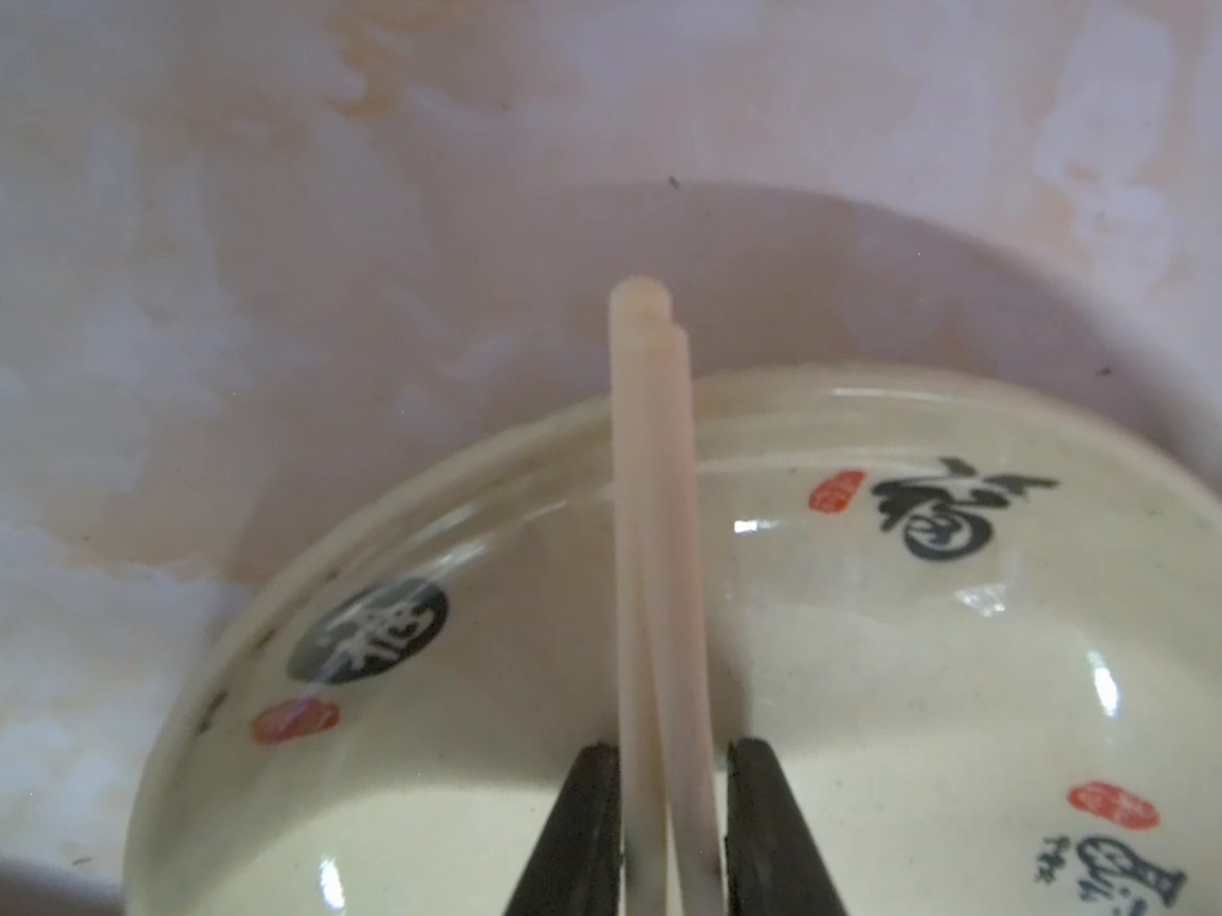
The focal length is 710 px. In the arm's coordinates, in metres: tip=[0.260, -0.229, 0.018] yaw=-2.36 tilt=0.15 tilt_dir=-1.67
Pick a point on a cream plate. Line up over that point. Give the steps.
Cream plate: pixel (1015, 647)
Where the gripper would land: (666, 788)
Error right in the image ~ 0.048 m
Error up in the image ~ 0.016 m
Image right, in the arm's axes = (cos(yaw), sin(yaw)) = (cos(-2.36), sin(-2.36)) = (-0.710, -0.704)
Image up, in the arm's axes = (-sin(yaw), cos(yaw)) = (0.704, -0.710)
Move = error right * image right + error up * image up = 0.048 * (-0.710, -0.704) + 0.016 * (0.704, -0.710) = (-0.023, -0.045) m
Goal = tip + move = (0.260, -0.229) + (-0.023, -0.045) = (0.237, -0.274) m
Length of the move = sqrt((-0.023)**2 + (-0.045)**2) = 0.051 m
Lined up already (within 0.02 m)? 0.051 >= 0.02, so no
